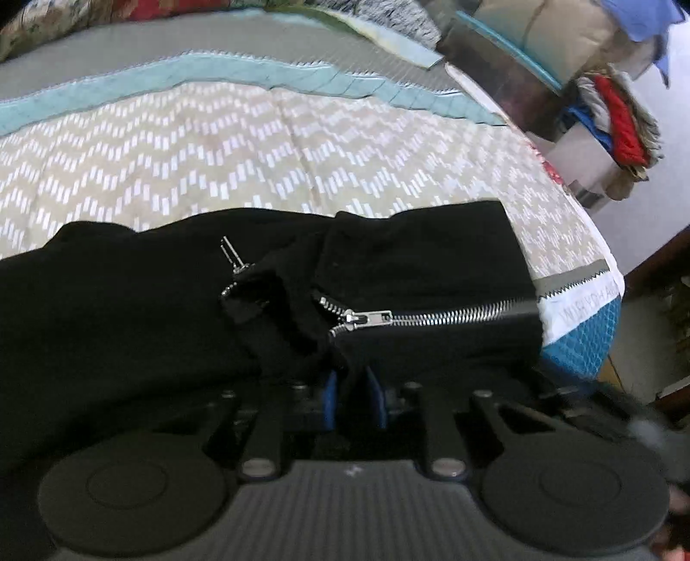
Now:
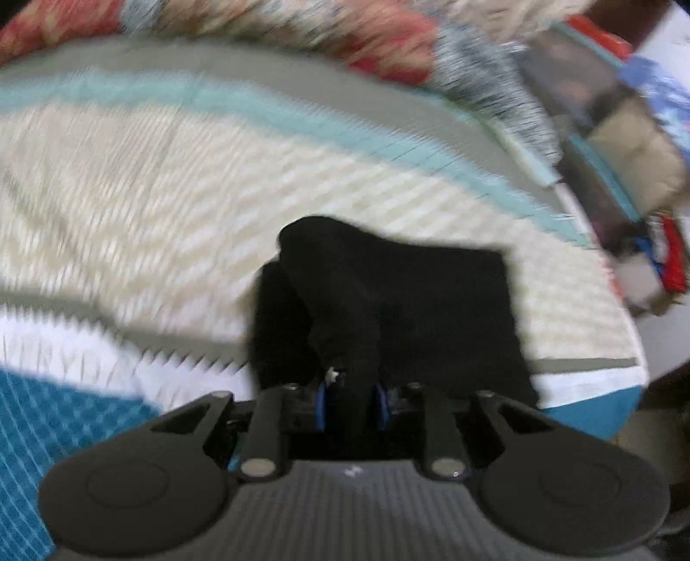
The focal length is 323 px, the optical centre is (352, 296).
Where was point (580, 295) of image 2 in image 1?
[489, 186]
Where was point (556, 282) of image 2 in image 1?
[433, 173]
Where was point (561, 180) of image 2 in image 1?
[451, 62]
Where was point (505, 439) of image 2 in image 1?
on the gripper
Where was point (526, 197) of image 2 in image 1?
[381, 77]
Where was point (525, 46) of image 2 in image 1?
out of view
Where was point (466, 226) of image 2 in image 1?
[221, 132]
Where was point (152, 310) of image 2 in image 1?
out of view
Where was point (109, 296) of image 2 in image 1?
out of view
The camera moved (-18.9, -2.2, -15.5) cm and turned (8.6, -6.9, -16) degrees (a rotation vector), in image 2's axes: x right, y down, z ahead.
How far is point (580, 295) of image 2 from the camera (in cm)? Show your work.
Same point in image 1: (489, 186)
Lens distortion: too large to triangulate
Depth ≈ 45.6 cm
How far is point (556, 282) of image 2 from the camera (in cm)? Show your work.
Same point in image 1: (433, 173)
Lens distortion: too large to triangulate
Depth ≈ 43.4 cm
